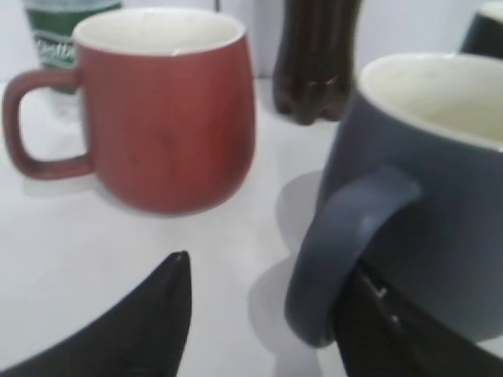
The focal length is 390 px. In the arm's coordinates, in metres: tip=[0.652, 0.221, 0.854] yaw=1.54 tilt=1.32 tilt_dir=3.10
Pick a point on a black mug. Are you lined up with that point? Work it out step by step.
Black mug: at (411, 202)
Going straight down, the gripper lands at: (255, 340)
Gap right in the picture ≈ 0.040 m
Gap up in the picture ≈ 0.003 m
Picture right, in the arm's axes = (cos(yaw), sin(yaw)) = (cos(1.54), sin(1.54)) = (0.031, 1.000)
Picture up, in the arm's axes = (-sin(yaw), cos(yaw)) = (-1.000, 0.031)
Move = gap right · picture right + gap up · picture up = 0.040 · (0.031, 1.000) + 0.003 · (-1.000, 0.031) = (-0.002, 0.040) m
Goal = tip + move = (0.652, 0.221) + (-0.002, 0.040) = (0.650, 0.261) m
Distance to move = √((-0.002)² + 0.040²) = 0.040 m
Lined up (within 0.02 m)? 0.040 ≥ 0.02, so no
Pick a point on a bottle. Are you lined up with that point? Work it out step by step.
Bottle: at (313, 71)
Going straight down, the gripper lands at: (255, 340)
Gap right in the picture ≈ 0.038 m
Gap up in the picture ≈ 0.179 m
Picture right, in the arm's axes = (cos(yaw), sin(yaw)) = (cos(1.54), sin(1.54)) = (0.031, 1.000)
Picture up, in the arm's axes = (-sin(yaw), cos(yaw)) = (-1.000, 0.031)
Move = gap right · picture right + gap up · picture up = 0.038 · (0.031, 1.000) + 0.179 · (-1.000, 0.031) = (-0.178, 0.044) m
Goal = tip + move = (0.652, 0.221) + (-0.178, 0.044) = (0.474, 0.265) m
Distance to move = √((-0.178)² + 0.044²) = 0.183 m
Lined up (within 0.02 m)? 0.183 ≥ 0.02, so no
